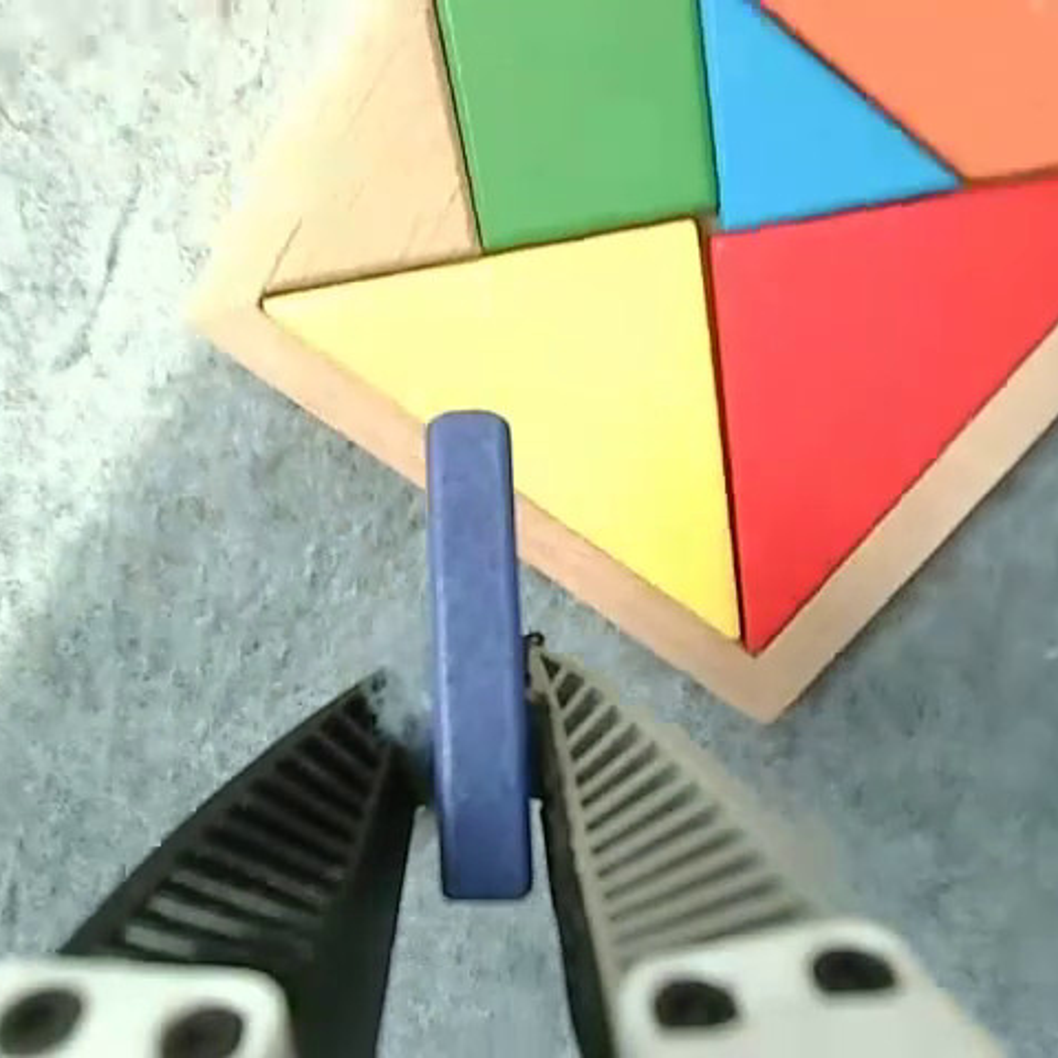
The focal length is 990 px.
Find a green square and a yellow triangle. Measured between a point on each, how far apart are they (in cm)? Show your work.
Green square: at (580, 113), depth ≈ 14.2 cm
Yellow triangle: at (558, 375), depth ≈ 15.7 cm
Offset across the image ≈ 3.5 cm
Depth offset = 15.7 - 14.2 = 1.5 cm
Straight-line distance = √(offset across the image² + depth offset²) = √(3.5² + 1.5²) = 3.8 cm
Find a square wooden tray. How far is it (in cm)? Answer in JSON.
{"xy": [340, 391], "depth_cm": 16.1}
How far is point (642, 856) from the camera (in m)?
0.091
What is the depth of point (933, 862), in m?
0.195
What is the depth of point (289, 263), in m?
0.154
